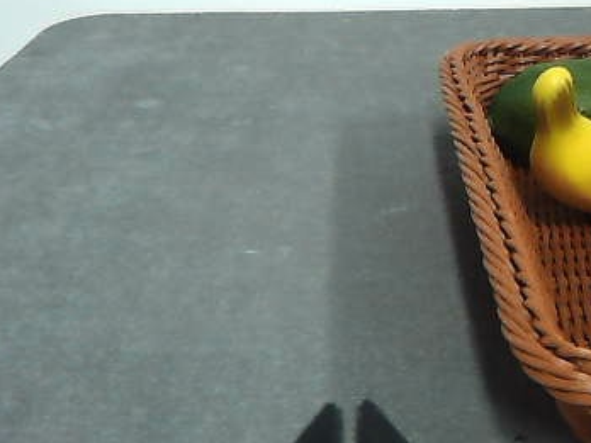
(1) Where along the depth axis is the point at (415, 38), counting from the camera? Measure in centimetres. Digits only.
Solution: 64.7
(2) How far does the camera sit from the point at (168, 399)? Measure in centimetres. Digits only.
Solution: 29.6
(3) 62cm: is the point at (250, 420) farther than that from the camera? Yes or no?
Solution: no
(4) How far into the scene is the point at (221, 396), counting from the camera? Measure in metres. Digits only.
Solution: 0.296
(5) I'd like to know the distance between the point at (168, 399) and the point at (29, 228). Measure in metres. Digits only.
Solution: 0.158
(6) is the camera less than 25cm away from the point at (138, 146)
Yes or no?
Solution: no
